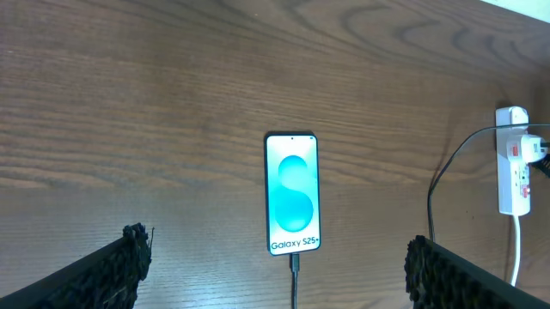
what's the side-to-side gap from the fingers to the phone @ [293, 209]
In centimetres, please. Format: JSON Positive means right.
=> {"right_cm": 2.2}
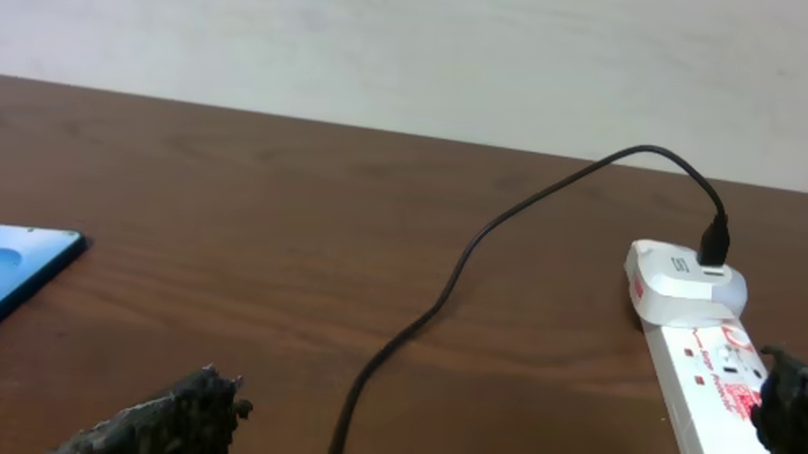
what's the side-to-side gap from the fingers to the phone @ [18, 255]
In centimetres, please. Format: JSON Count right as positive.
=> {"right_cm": -31.1}
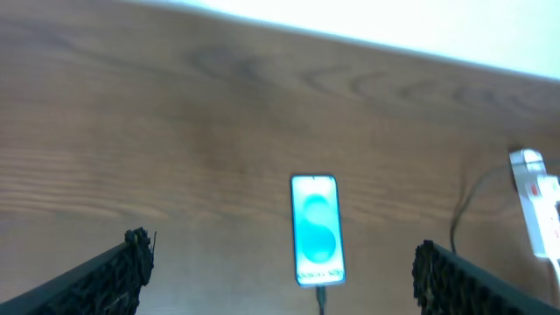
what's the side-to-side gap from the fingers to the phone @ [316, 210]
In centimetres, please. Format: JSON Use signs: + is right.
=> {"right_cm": 5.2}
